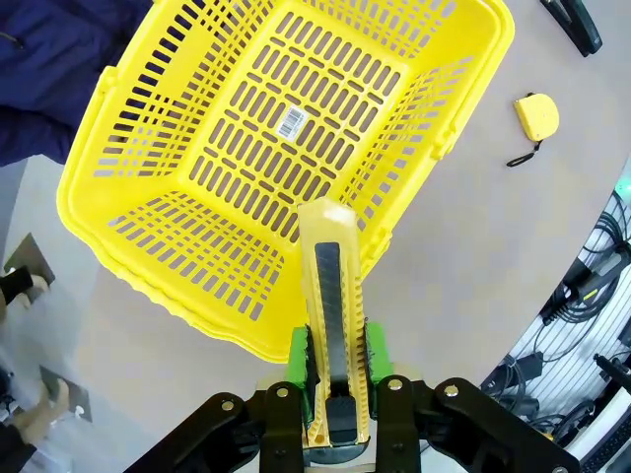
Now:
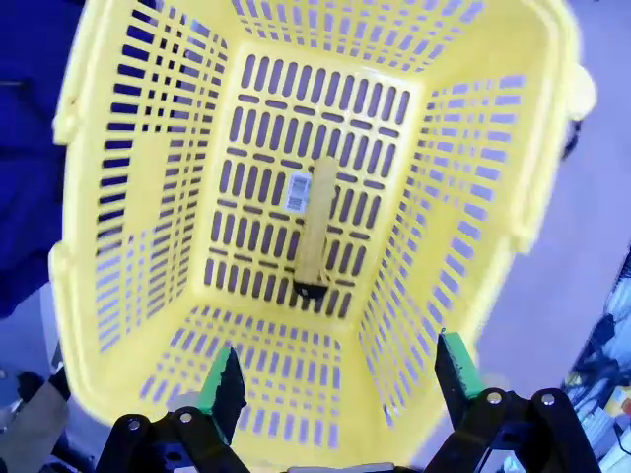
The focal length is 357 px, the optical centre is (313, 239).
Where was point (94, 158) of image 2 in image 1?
[166, 19]
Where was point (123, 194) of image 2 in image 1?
[169, 59]
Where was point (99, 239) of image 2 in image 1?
[139, 80]
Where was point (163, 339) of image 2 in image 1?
[141, 197]
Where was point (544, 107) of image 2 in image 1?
[479, 69]
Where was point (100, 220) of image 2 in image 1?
[147, 66]
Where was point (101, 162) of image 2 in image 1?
[168, 25]
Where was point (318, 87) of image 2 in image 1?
[332, 49]
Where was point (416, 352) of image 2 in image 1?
hidden
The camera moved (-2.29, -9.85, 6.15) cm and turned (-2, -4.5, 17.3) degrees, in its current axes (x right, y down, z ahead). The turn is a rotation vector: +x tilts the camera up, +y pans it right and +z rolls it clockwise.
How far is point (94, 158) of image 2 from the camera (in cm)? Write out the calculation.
In image 1: (166, 19)
Lens distortion: too large to triangulate
Depth ≈ 17.9 cm
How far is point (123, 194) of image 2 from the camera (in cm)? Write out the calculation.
In image 1: (169, 59)
Lens distortion: too large to triangulate
Depth ≈ 21.9 cm
